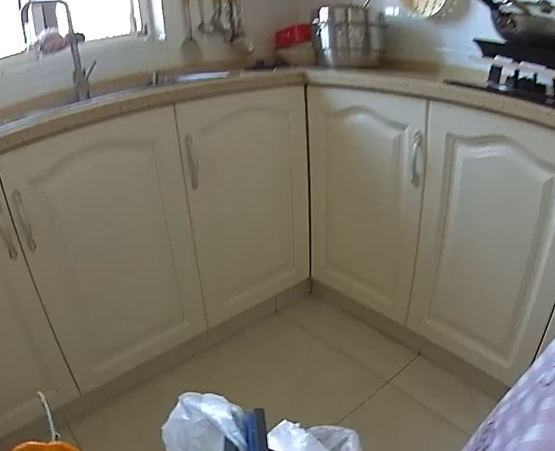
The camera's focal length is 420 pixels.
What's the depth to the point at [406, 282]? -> roughly 1165 mm
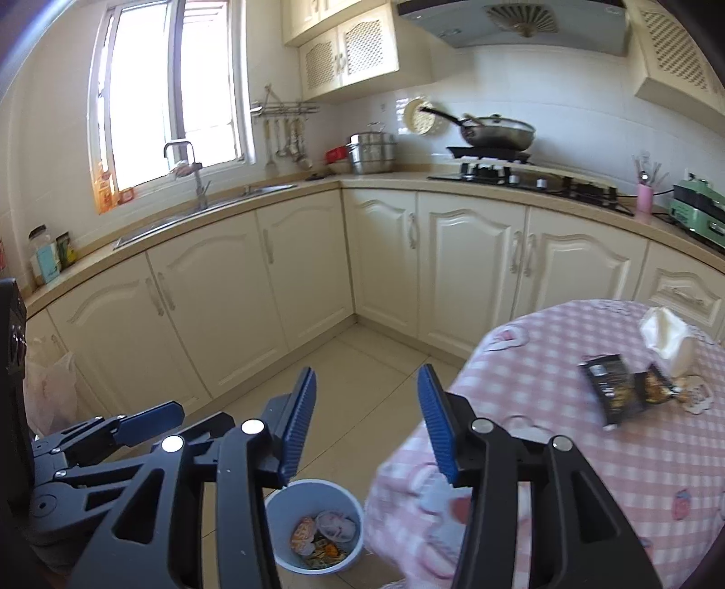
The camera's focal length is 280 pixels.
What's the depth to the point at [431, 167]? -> roughly 1412 mm
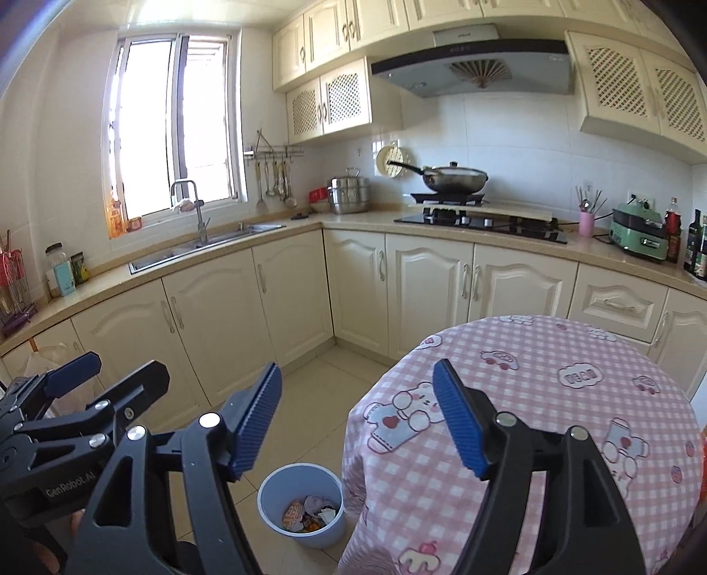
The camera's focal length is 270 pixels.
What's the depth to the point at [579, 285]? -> roughly 699 mm
